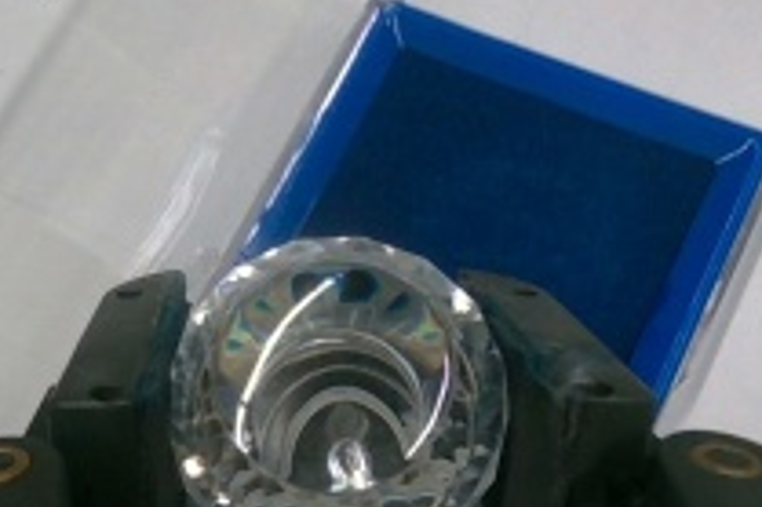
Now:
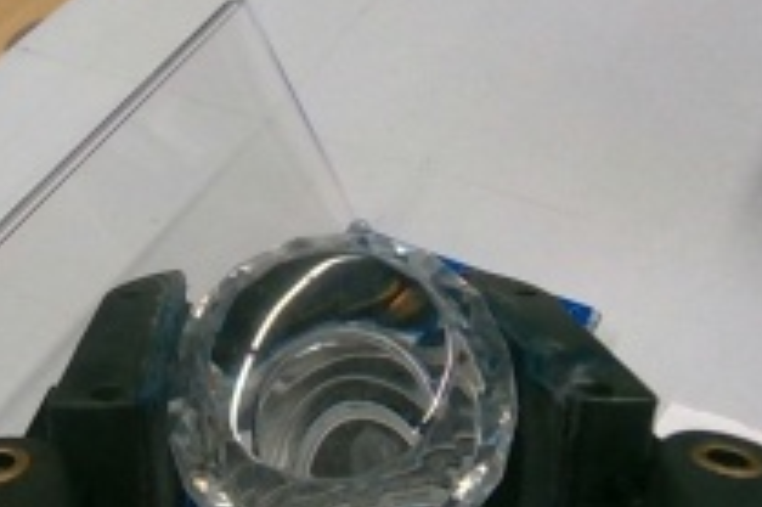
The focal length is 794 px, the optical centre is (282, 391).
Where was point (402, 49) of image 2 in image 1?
out of view
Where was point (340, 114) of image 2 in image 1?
out of view
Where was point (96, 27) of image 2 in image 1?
out of view
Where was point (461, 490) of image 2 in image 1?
moved
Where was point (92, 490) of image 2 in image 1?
on the gripper
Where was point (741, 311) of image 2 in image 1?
out of view
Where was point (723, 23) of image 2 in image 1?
out of view
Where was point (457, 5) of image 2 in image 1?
out of view
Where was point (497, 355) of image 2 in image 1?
on the gripper
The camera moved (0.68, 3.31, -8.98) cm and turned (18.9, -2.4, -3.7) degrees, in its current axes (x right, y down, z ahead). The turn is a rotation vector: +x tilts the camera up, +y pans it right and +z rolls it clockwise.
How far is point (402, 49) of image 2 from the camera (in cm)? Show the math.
In image 1: out of view, so can't triangulate
Depth by eye ≈ 34.7 cm
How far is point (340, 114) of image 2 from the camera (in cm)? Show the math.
In image 1: out of view, so can't triangulate
Depth by eye ≈ 32.9 cm
